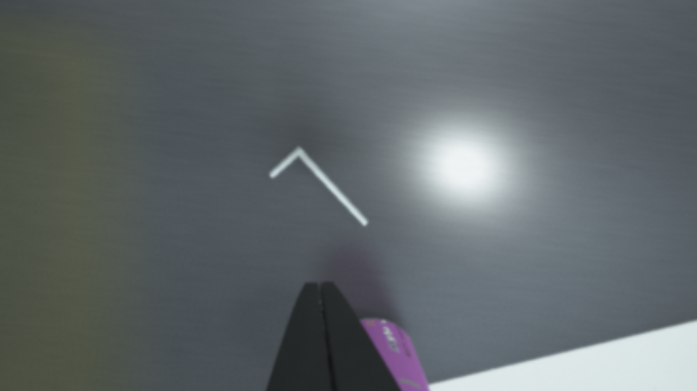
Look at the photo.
To line the tool tip up with the hex key, do you move up or down in the image? -> Up.
How should I move, left or right, to get my gripper in line with point (455, 177)? -> Right.
What's the approach-axis offset to the hex key from the fingertips? -> 8.7 centimetres.
Could you tell me the side and height adjustment to line the gripper up with point (423, 133)? -> 7.0 centimetres to the right, 4.9 centimetres up.
What's the sideways correction so the jaws line up with the hex key? -> 0.7 centimetres to the right.
What is the remaining forward travel for the fingers to reach point (423, 133)? -> 9.0 centimetres.
What's the approach distance from the fingertips to point (101, 90)? -> 9.2 centimetres.
Is the gripper going to be short of point (455, 177) even after moving 5.5 centimetres in the direction it points? -> Yes.
